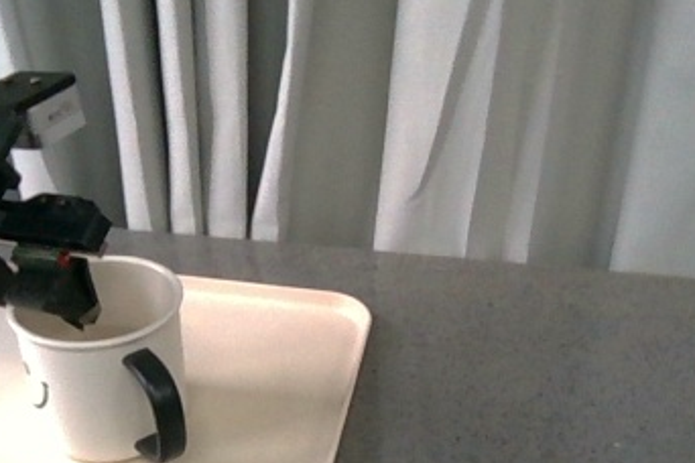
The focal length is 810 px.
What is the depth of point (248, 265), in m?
0.660
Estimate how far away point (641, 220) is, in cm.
61.8
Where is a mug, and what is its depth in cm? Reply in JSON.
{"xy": [106, 380], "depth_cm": 41.3}
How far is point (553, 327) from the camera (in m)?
0.578
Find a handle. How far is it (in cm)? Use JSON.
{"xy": [161, 447], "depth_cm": 41.8}
